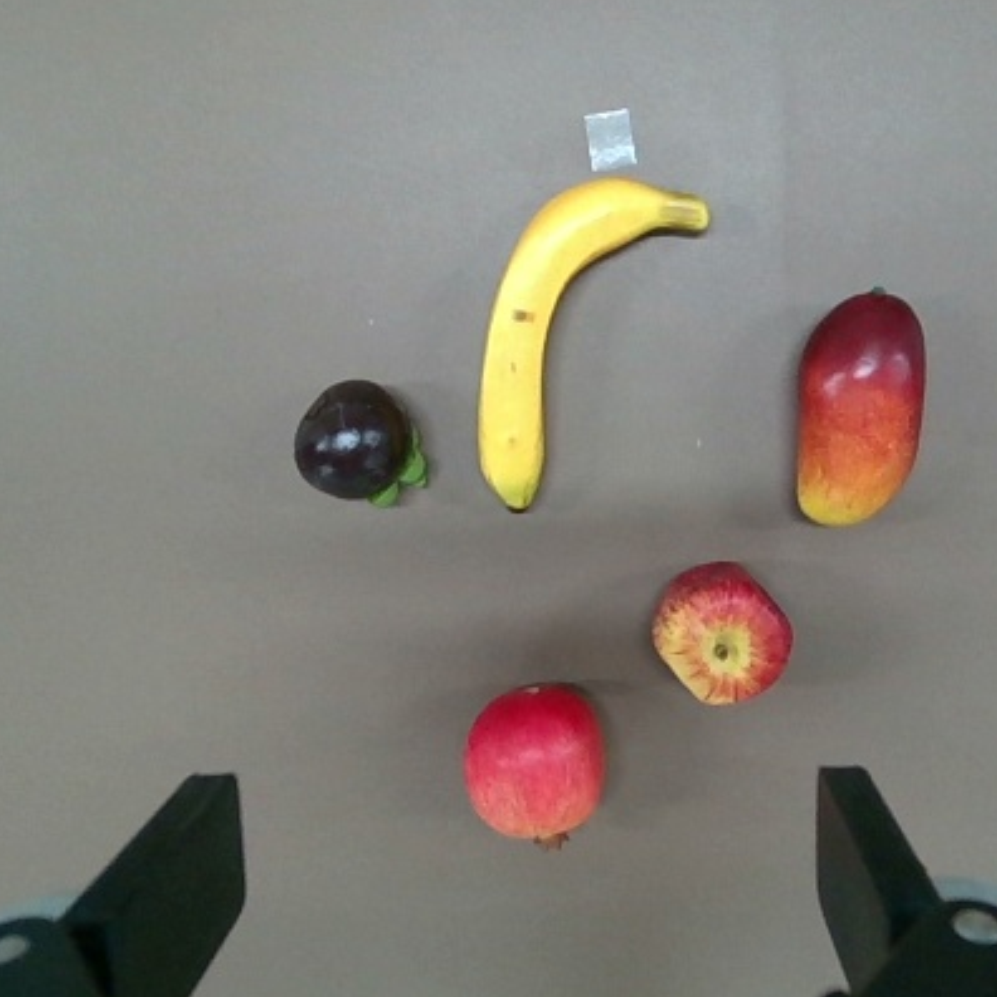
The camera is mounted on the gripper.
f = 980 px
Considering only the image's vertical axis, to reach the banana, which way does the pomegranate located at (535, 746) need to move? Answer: up
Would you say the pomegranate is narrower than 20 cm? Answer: Yep.
